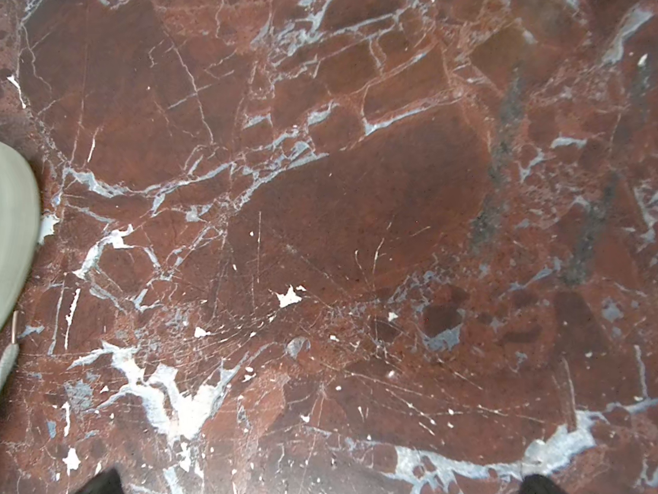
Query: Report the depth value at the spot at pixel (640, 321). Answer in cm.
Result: 17.6 cm
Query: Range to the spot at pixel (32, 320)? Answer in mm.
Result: 223 mm
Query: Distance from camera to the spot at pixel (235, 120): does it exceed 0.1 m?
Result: yes
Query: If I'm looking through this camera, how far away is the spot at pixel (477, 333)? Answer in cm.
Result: 18.5 cm
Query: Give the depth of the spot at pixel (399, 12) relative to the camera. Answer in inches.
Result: 8.7 in
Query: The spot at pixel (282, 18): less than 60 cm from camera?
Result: yes
